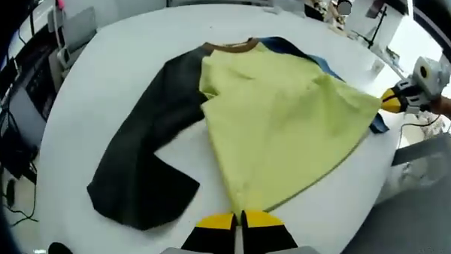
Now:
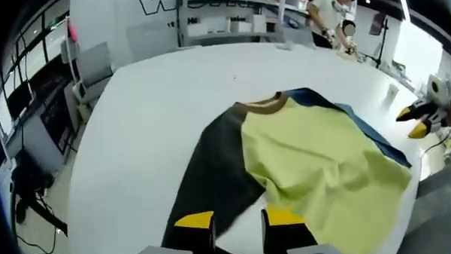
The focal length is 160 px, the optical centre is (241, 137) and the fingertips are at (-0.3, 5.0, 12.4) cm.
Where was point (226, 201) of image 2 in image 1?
[174, 115]
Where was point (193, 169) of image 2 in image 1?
[150, 91]
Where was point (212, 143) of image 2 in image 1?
[173, 71]
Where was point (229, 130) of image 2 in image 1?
[192, 61]
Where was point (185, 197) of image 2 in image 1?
[138, 112]
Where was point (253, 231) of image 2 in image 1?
[196, 148]
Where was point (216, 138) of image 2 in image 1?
[178, 67]
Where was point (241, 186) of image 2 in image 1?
[191, 102]
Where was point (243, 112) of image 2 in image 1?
[210, 50]
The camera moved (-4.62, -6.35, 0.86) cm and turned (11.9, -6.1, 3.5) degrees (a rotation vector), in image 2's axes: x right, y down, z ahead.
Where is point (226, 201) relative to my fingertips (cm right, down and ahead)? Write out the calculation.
Same point in image 1: (174, 115)
Lens distortion: too large to triangulate
Depth: about 19.1 cm
Right of the camera: about -1.9 cm
Down from the camera: about 8.0 cm
From the fingertips = (right, down, depth) - fingertips = (-1.9, 8.0, 19.1) - (-0.3, 5.0, 12.4) = (-1.6, 3.0, 6.7) cm
Would closing now pinch that exact spot? no
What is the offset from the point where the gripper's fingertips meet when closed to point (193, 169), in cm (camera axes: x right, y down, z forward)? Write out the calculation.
Same point in image 1: (150, 91)
Lens distortion: too large to triangulate
Depth: about 21.9 cm
Right of the camera: about -6.8 cm
Down from the camera: about 4.6 cm
From the fingertips = (right, down, depth) - fingertips = (-6.8, 4.6, 21.9) - (-0.3, 5.0, 12.4) = (-6.5, -0.4, 9.5) cm
Would closing now pinch that exact spot? no
